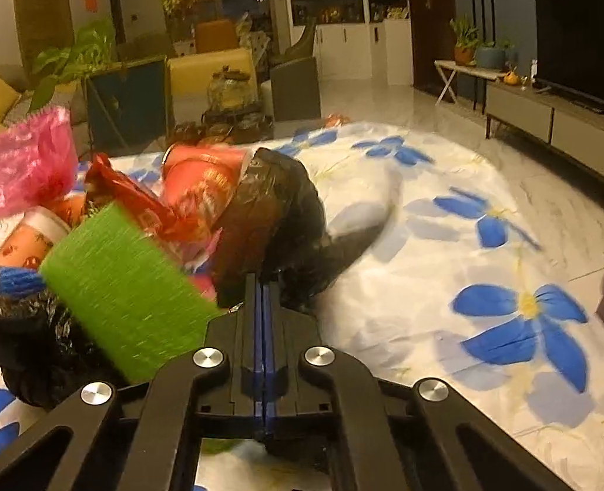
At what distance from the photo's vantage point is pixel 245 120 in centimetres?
94.5

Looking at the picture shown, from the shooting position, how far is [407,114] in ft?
9.228

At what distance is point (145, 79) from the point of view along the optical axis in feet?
1.906

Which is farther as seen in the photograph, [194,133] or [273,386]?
[194,133]

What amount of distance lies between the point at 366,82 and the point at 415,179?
15.096 ft

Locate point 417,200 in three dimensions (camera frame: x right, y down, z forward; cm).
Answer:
(9.8, -3.6, 29.7)

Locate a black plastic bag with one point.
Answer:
(286, 201)

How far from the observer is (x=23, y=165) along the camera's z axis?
0.225m

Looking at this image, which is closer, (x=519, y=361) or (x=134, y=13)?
(x=519, y=361)

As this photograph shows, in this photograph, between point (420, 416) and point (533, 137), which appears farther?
point (533, 137)

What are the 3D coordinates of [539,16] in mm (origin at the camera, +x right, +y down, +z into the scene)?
(1465, -1257, 1479)

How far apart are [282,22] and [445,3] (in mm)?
2355

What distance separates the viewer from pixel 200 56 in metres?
2.010

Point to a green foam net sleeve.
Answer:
(127, 284)

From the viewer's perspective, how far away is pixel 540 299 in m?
0.200

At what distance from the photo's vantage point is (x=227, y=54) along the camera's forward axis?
6.500 feet

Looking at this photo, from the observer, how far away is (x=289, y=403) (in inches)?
2.95

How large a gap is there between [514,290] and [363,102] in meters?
3.459

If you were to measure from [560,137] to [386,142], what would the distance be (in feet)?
5.167
